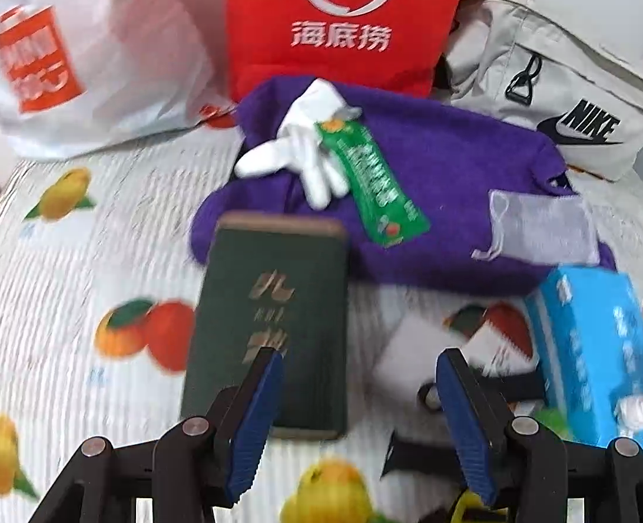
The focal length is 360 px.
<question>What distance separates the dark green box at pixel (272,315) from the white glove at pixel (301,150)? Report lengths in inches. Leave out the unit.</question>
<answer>6</answer>
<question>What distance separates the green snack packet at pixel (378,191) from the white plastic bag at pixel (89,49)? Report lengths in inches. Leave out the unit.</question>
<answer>11</answer>
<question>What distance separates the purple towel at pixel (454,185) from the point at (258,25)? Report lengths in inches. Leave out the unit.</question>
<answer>10</answer>
